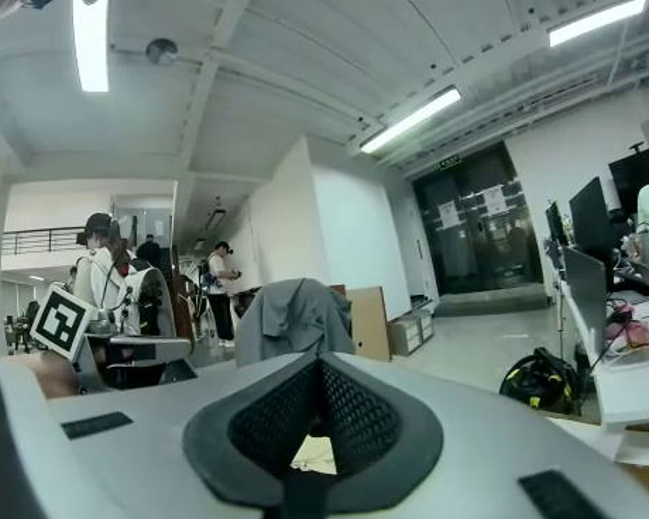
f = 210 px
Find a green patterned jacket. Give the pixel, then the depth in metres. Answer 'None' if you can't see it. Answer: None
